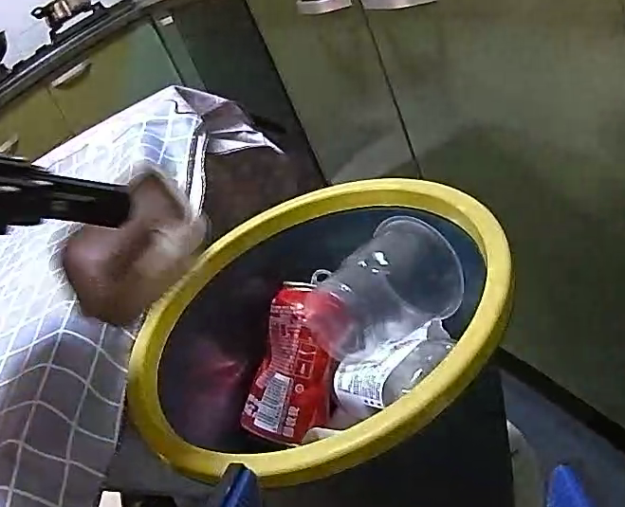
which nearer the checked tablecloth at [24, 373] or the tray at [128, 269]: the tray
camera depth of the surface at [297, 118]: 119.2 cm
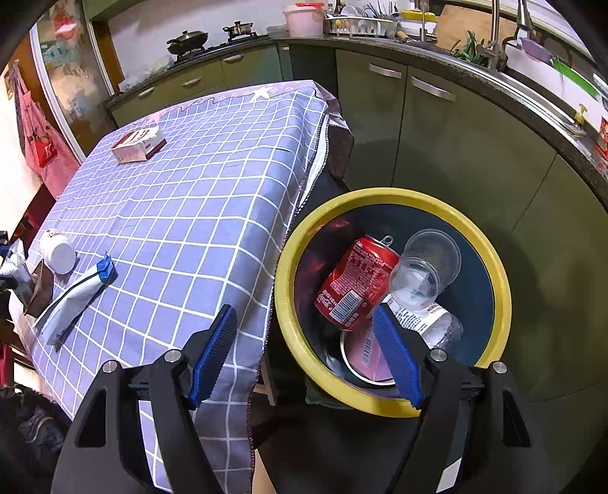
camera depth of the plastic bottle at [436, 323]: 20.3 cm
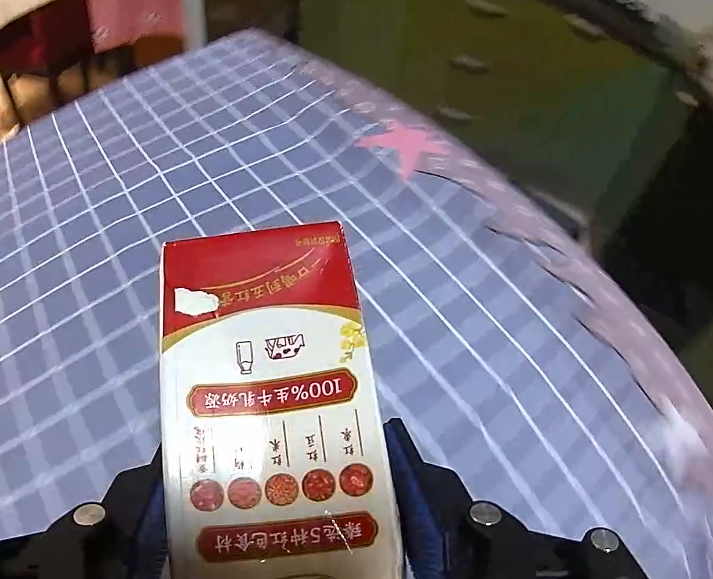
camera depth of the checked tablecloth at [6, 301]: 18.8 cm
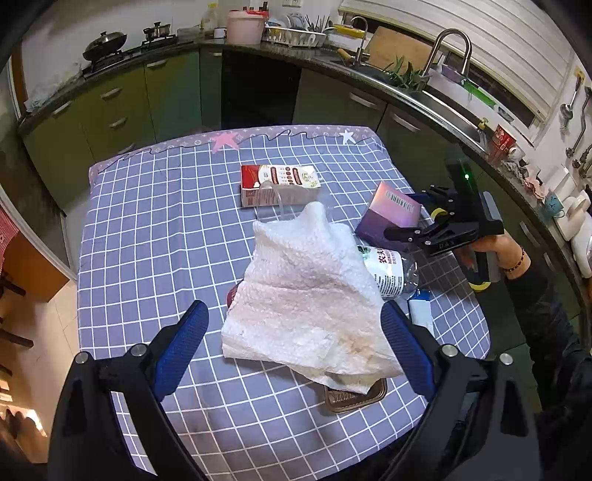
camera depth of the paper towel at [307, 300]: 17.4 cm
